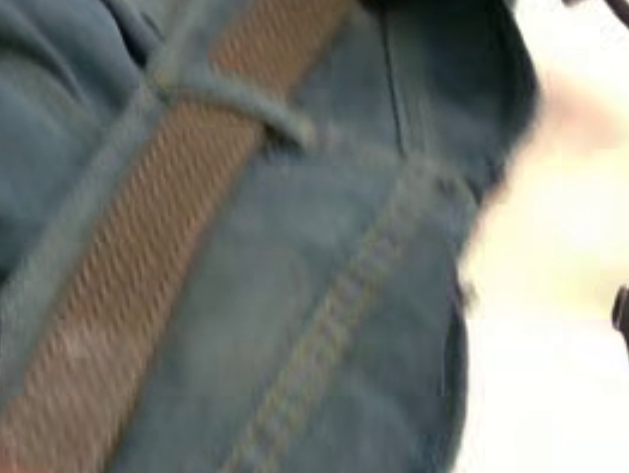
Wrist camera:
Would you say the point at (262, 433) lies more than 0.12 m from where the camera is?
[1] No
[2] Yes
2

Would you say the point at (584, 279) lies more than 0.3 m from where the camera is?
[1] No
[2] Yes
2

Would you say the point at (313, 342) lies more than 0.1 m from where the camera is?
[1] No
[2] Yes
2

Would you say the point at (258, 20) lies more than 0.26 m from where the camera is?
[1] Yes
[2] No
1

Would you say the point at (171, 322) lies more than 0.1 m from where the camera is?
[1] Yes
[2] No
1

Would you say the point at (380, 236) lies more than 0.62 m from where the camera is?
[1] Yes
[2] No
2

